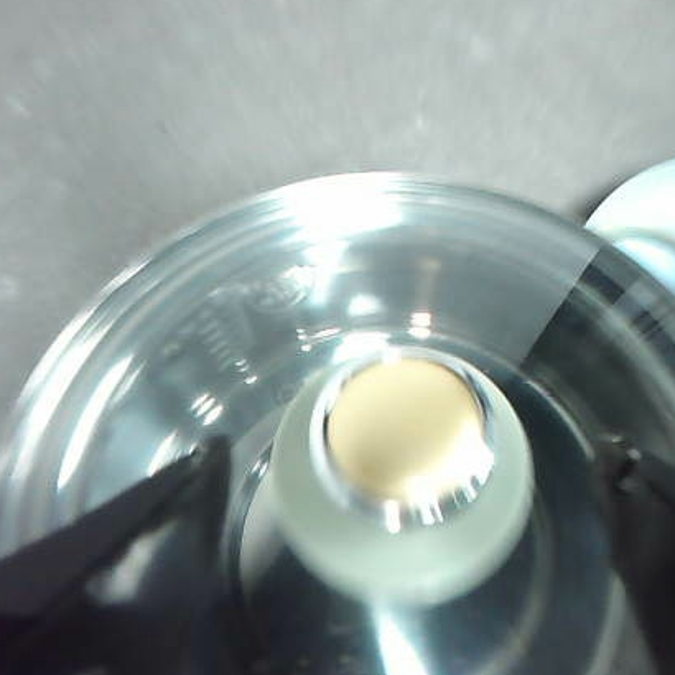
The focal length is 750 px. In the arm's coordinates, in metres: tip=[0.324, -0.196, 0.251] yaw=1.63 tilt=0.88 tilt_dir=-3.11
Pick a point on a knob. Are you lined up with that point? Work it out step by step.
Knob: pixel (405, 455)
Going straight down, the gripper lands at: (408, 529)
Gap right in the image ≈ -0.001 m
Gap up in the image ≈ 0.016 m
Image right, in the arm's axes = (cos(yaw), sin(yaw)) = (cos(1.63), sin(1.63)) = (-0.059, 0.998)
Image up, in the arm's axes = (-sin(yaw), cos(yaw)) = (-0.998, -0.059)
Move = gap right × image right + gap up × image up = -0.001 × (-0.059, 0.998) + 0.016 × (-0.998, -0.059) = (-0.016, -0.002) m
Target = tip + move = (0.324, -0.196) + (-0.016, -0.002) = (0.308, -0.198) m
Length of the move = √((-0.016)² + (-0.002)²) = 0.016 m
Lined up (within 0.02 m)? 0.016 < 0.02, so yes
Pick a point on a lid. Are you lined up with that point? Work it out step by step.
Lid: pixel (173, 387)
Going straight down, the gripper lands at: (408, 529)
Gap right in the image ≈ -0.086 m
Gap up in the image ≈ 0.070 m
Image right, in the arm's axes = (cos(yaw), sin(yaw)) = (cos(1.63), sin(1.63)) = (-0.059, 0.998)
Image up, in the arm's axes = (-sin(yaw), cos(yaw)) = (-0.998, -0.059)
Move = gap right × image right + gap up × image up = -0.086 × (-0.059, 0.998) + 0.070 × (-0.998, -0.059) = (-0.065, -0.090) m
Target = tip + move = (0.324, -0.196) + (-0.065, -0.090) = (0.259, -0.286) m
Length of the move = √((-0.065)² + (-0.090)²) = 0.111 m
Lined up (within 0.02 m)? 0.111 ≥ 0.02, so no
